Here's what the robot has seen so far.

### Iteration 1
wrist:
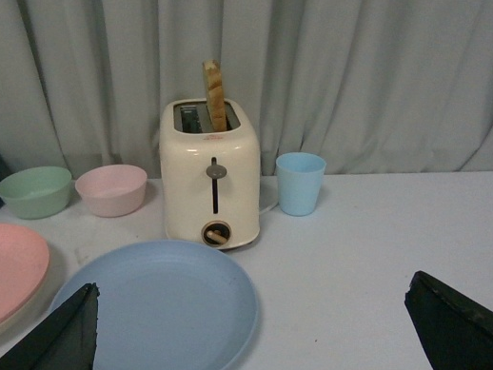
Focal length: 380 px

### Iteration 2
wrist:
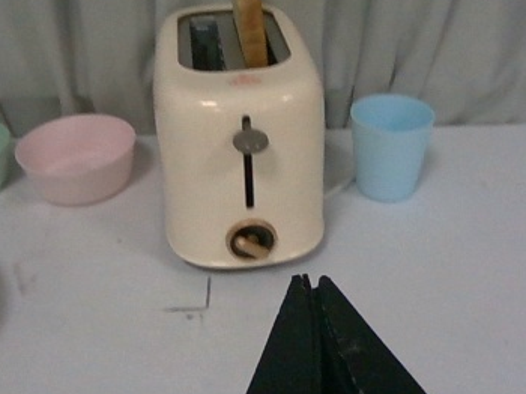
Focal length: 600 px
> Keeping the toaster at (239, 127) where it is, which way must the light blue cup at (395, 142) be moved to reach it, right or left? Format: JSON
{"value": "left"}
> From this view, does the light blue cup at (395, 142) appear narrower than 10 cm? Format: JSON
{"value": true}
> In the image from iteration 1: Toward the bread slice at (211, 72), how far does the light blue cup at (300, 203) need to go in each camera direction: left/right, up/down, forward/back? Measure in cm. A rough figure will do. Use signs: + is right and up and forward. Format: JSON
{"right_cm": -14, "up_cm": 17, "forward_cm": -10}
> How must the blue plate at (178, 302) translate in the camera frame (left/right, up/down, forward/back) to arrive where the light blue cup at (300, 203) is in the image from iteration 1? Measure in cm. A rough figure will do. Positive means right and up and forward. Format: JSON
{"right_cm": 18, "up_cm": 12, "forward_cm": 15}
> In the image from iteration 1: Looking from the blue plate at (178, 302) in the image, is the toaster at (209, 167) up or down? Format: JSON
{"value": "up"}
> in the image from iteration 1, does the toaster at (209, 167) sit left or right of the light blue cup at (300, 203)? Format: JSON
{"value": "left"}
